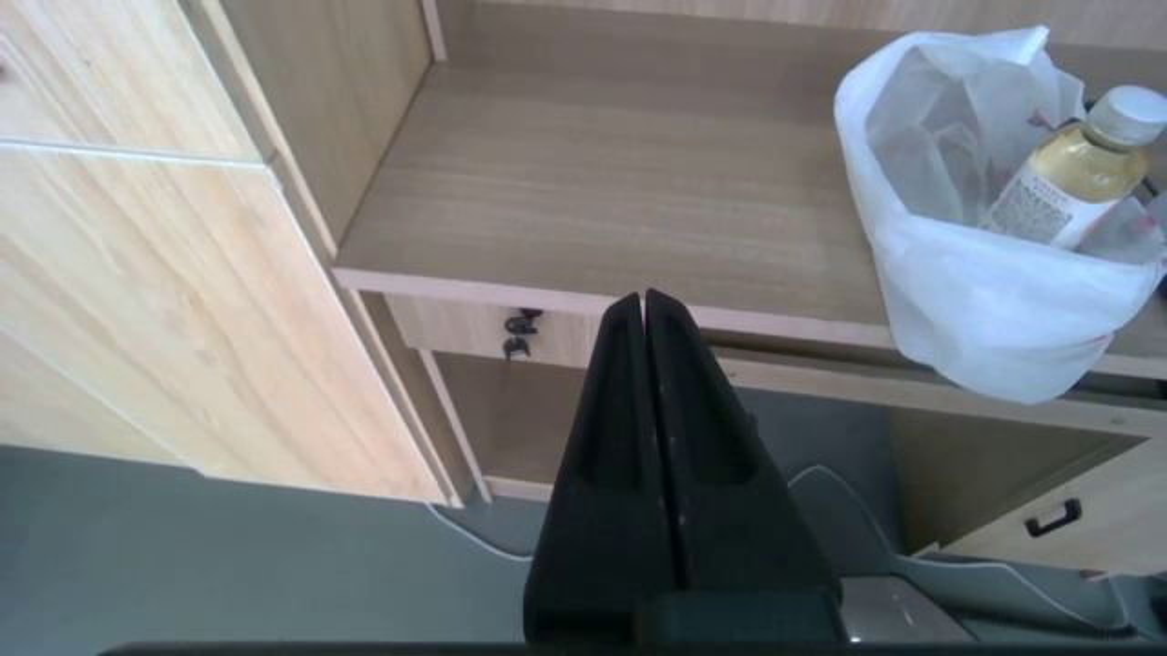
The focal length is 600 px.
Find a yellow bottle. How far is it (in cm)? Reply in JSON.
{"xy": [1078, 163], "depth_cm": 42.1}
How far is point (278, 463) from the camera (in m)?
0.99
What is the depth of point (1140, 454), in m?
0.66
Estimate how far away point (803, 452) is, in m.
1.22
